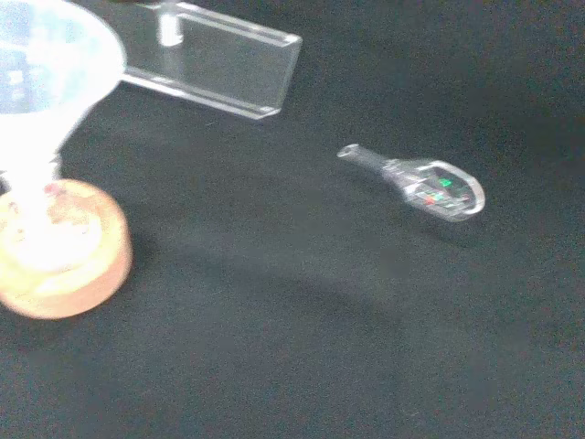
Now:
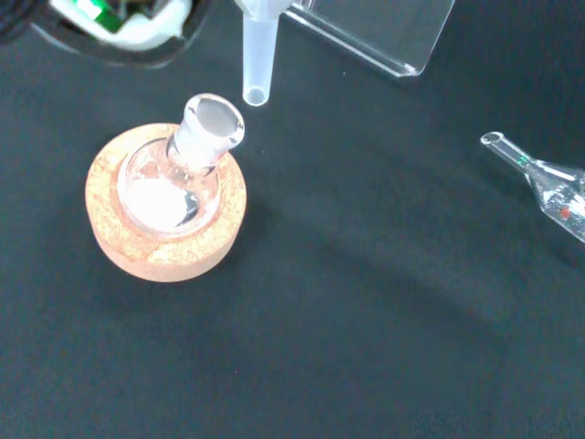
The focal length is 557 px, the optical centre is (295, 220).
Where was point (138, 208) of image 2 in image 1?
[17, 253]
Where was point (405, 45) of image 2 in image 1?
[261, 92]
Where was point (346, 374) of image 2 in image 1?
[250, 373]
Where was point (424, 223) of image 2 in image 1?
[303, 230]
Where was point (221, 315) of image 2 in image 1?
[120, 343]
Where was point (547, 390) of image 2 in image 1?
[443, 350]
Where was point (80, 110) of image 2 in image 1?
out of view
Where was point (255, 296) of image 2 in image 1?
[152, 321]
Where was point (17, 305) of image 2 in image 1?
out of view
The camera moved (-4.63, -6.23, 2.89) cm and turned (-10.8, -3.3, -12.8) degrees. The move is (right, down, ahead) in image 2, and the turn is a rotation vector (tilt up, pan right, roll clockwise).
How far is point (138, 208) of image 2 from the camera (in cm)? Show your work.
Match in image 1: (17, 253)
Lens distortion: small
Without the rotation = (17, 253) rotated by (10.8, 3.3, 12.8) degrees = (63, 90)
Disparity in y = 90 - 208 = -118 px
Pixels from centre = 90 - 220 = -130 px
Depth = (focal length · move down - pixels from centre · move ahead) / disparity = (557 · (-6.23) - (-130) · 2.89) / (-118) = (-3470.11 - (-375.7)) / (-118) = -3094.41 / (-118) = 26.2 cm
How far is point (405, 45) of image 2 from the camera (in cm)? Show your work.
Match in image 1: (261, 92)
Lens distortion: small
Without the rotation = (261, 92) rotated by (10.8, 3.3, 12.8) degrees = (335, -25)
Disparity in x = 335 - 405 = -70 px
Pixels from centre = 335 - 295 = 40 px
Depth = (focal length · move right - pixels from centre · move ahead) / disparity = (557 · (-4.63) - 40 · 2.89) / (-70) = (-2578.91 - 115.6) / (-70) = -2694.51 / (-70) = 38.5 cm
